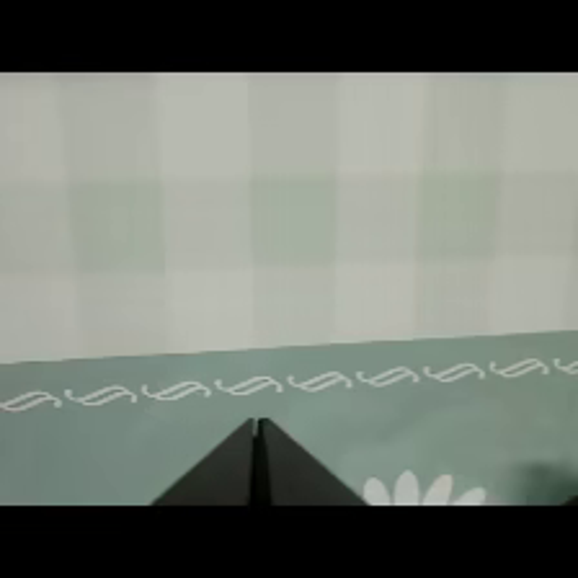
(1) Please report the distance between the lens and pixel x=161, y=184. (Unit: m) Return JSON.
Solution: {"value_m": 0.273}
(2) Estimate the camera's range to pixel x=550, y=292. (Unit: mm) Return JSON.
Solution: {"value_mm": 316}
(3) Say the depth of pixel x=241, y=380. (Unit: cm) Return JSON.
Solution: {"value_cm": 30.3}
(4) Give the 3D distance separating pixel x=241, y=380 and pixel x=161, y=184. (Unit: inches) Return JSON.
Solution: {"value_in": 4.1}
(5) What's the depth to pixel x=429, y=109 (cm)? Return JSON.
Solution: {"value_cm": 28.1}
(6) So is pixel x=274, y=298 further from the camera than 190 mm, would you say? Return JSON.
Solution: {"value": true}
